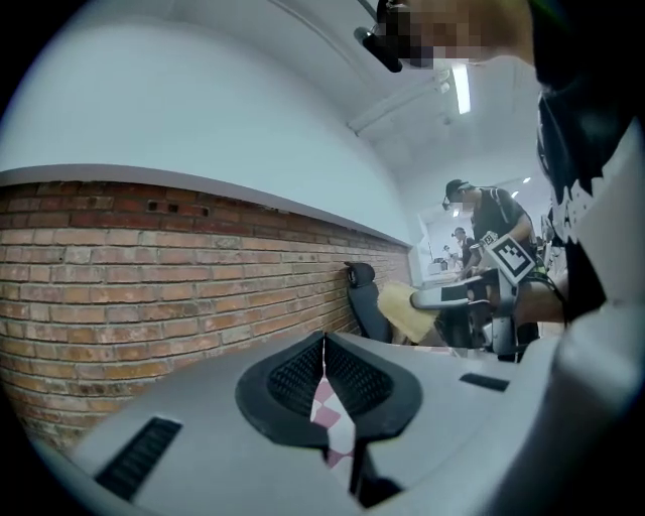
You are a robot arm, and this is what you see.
Give the depth of the sponge at (406, 305) relative to the camera. Give it in centimetres. Answer in a sentence.

It's roughly 20.1 centimetres from the lens.

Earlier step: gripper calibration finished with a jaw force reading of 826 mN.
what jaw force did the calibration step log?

826 mN

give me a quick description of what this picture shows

A fisheye view from a gripper with black ribbed fingers in a white-walled room with a brick lower wall, with people working and another gripper holding a pale yellow item.

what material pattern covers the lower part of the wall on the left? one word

Brick

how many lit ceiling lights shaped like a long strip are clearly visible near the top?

There is one long strip light lit near the top.

